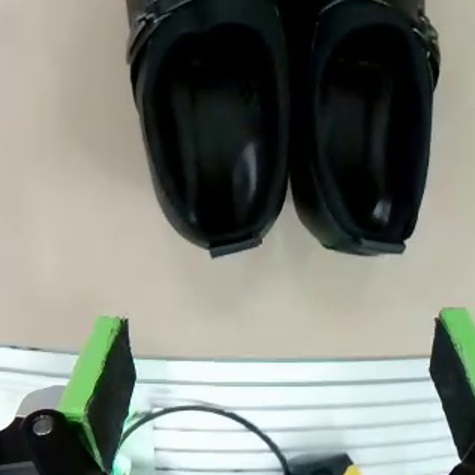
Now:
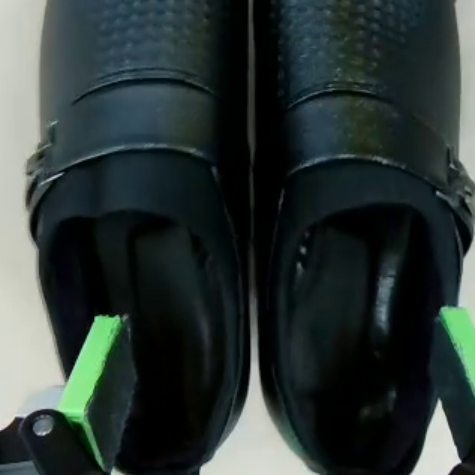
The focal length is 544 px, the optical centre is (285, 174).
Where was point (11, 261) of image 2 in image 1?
[81, 126]
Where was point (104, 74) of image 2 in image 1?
out of view
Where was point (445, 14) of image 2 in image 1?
out of view
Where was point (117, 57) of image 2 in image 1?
out of view
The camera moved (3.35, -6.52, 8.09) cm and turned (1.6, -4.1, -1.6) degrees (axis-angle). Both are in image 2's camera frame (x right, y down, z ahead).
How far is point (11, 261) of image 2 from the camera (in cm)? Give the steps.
Same point in image 1: (81, 126)
Lens distortion: too large to triangulate
Depth by eye ≈ 23.8 cm
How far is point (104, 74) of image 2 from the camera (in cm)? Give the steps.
Same point in image 1: out of view, so can't triangulate
Depth by eye ≈ 15.8 cm
